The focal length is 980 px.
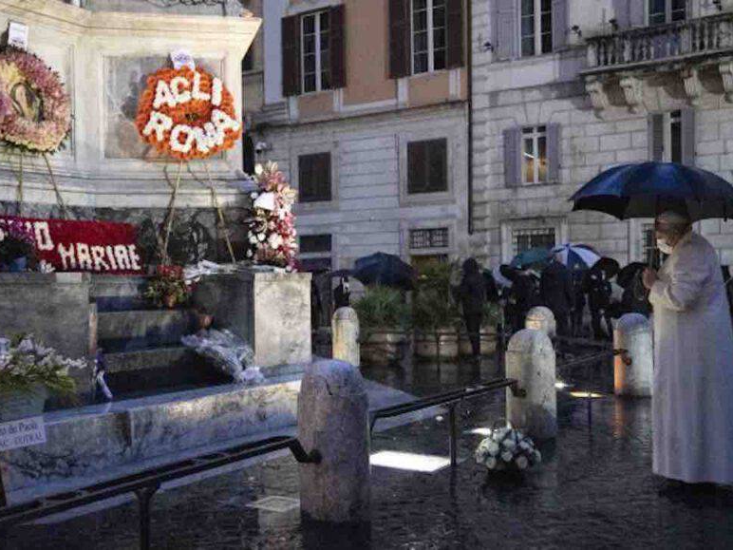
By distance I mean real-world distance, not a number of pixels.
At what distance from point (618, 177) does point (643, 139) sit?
18.9 meters

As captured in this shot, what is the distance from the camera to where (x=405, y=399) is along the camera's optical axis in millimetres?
10430

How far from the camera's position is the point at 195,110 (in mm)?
9776

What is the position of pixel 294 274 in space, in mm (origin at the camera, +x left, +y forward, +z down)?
(672, 9157, -9)

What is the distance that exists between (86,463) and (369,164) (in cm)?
2430

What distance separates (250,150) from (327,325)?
473 inches

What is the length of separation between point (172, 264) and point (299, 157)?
22.6 m

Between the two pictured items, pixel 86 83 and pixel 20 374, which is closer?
pixel 20 374

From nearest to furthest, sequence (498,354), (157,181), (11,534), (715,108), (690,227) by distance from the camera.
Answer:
(11,534)
(690,227)
(157,181)
(498,354)
(715,108)

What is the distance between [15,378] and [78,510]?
0.92 metres

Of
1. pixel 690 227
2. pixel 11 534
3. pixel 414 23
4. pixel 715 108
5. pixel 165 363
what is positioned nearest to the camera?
pixel 11 534

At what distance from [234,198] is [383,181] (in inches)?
794

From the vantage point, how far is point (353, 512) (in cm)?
551

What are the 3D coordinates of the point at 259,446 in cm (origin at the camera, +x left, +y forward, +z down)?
(52, 479, 84)

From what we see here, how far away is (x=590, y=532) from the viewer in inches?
214

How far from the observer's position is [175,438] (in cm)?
716

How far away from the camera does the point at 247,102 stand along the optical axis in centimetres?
3302

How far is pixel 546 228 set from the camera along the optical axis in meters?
27.0

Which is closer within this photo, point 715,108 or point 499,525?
point 499,525

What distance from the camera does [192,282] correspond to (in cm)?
900

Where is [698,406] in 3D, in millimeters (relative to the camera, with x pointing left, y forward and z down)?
(-2159, 6442, 853)

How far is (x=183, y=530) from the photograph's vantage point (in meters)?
5.39

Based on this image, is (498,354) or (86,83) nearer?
(86,83)
